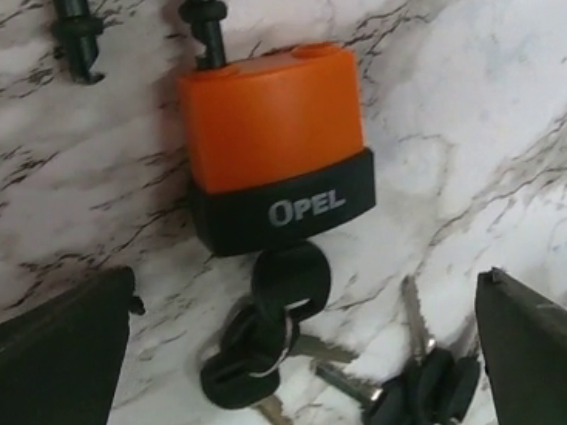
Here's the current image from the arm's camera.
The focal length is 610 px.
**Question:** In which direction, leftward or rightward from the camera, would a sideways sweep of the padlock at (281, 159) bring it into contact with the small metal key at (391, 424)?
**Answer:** rightward

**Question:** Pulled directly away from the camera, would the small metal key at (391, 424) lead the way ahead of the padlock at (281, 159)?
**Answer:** yes

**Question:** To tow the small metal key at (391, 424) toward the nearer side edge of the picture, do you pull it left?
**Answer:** no

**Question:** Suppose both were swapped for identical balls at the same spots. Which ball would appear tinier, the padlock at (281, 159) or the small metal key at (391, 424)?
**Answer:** the small metal key

